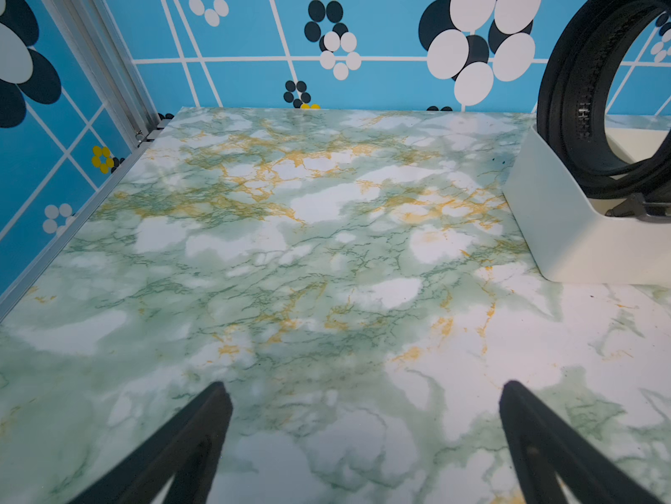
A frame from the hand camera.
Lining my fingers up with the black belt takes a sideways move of 19.0 centimetres right.
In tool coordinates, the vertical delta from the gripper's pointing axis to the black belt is 11.4 centimetres up.
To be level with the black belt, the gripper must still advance 19.8 centimetres.
